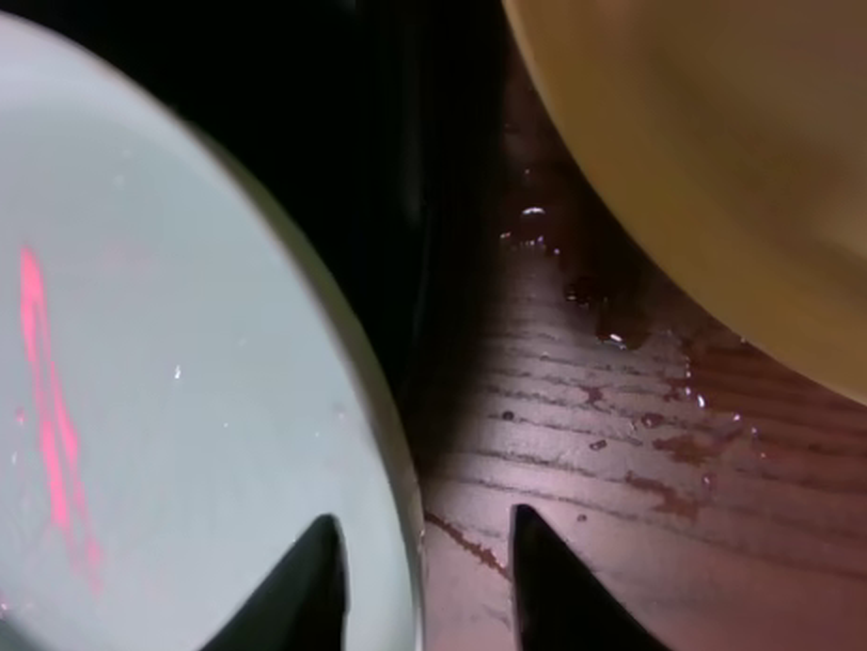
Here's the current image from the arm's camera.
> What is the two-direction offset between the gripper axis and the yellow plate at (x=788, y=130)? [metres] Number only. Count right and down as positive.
0.059, -0.061
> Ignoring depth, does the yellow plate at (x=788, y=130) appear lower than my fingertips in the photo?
no
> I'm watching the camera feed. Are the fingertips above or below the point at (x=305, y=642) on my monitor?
above
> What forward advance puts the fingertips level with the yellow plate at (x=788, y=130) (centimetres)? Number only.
2.8
